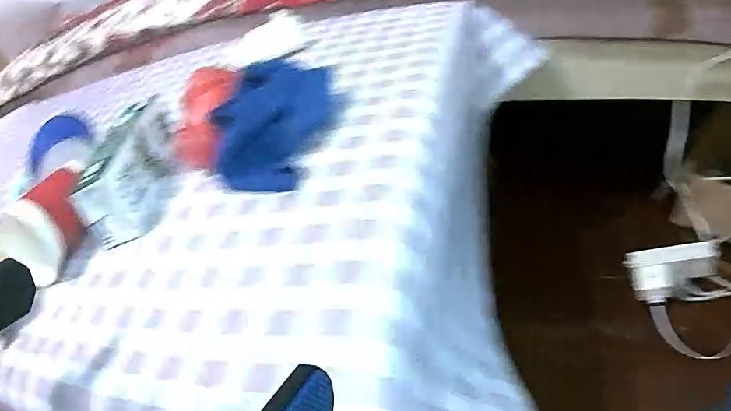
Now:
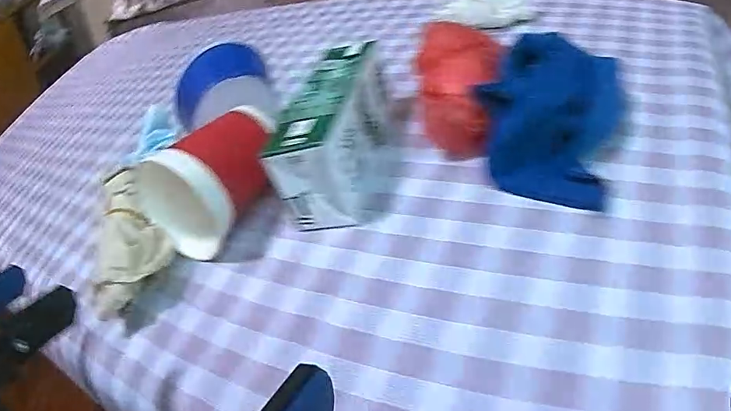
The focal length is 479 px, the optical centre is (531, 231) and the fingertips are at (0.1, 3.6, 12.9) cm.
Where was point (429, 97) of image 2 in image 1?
[187, 130]
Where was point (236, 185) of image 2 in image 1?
[63, 223]
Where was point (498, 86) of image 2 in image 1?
[222, 109]
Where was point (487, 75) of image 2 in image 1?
[224, 103]
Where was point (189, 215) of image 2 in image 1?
[35, 250]
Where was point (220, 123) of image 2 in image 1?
[51, 176]
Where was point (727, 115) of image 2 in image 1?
[440, 94]
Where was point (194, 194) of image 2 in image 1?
[33, 232]
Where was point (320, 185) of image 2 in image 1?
[111, 209]
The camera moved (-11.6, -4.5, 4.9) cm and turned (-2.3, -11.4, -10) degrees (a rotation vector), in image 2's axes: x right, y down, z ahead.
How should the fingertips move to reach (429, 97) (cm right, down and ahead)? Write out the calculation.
Match in image 1: (187, 130)
Lens distortion: too large to triangulate
Depth by eye ≈ 26.1 cm
Right of the camera ≈ -5.8 cm
Down from the camera ≈ -7.6 cm
Offset = (right, down, depth) - fingertips = (-5.8, -7.6, 26.1) - (0.1, 3.6, 12.9) = (-5.9, -11.2, 13.2) cm
If I closed now, would that point be between the fingertips? no
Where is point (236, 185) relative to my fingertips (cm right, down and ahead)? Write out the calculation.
Match in image 1: (63, 223)
Lens distortion: too large to triangulate
Depth by eye ≈ 21.8 cm
Right of the camera ≈ -15.6 cm
Down from the camera ≈ -2.4 cm
Offset = (right, down, depth) - fingertips = (-15.6, -2.4, 21.8) - (0.1, 3.6, 12.9) = (-15.7, -6.0, 8.9) cm
If I closed now, would that point be between the fingertips? no
